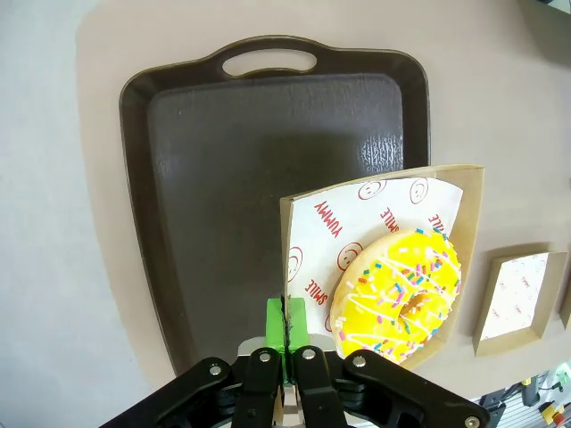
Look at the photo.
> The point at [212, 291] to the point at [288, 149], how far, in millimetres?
173
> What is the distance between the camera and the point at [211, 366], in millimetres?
95
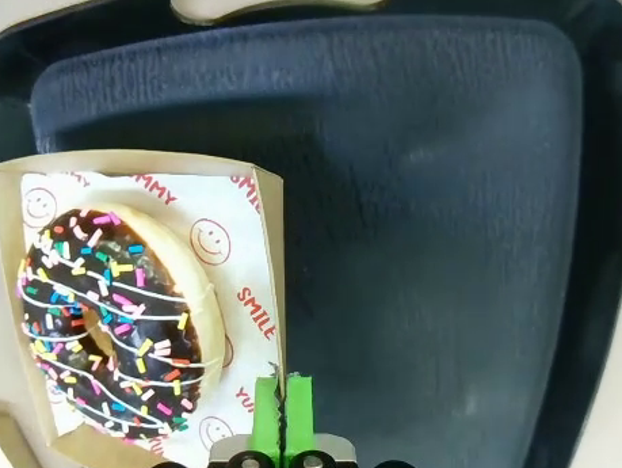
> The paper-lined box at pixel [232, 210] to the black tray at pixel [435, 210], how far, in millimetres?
98
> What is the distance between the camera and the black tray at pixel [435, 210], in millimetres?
210
